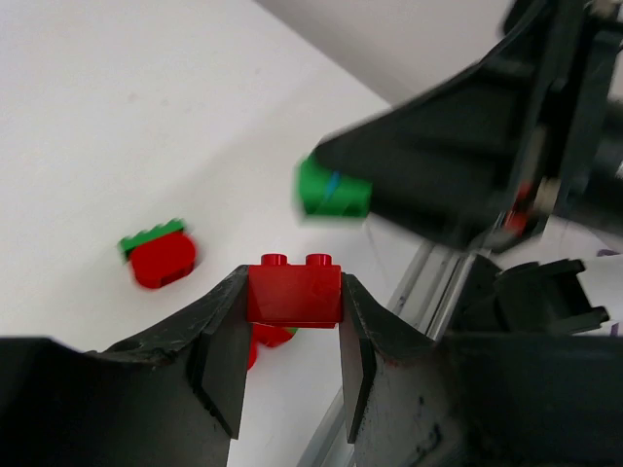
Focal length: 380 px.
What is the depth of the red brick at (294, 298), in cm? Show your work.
True size: about 2.1 cm
Edges: (294, 265), (294, 326)
Size in the image = 326 - 265 = 61 px
Depth = focal length * true size / size in the image = 380 * 2.1 / 61 = 13.1 cm
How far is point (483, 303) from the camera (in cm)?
44.3
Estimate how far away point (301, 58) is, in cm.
58.9
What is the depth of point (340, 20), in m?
0.615
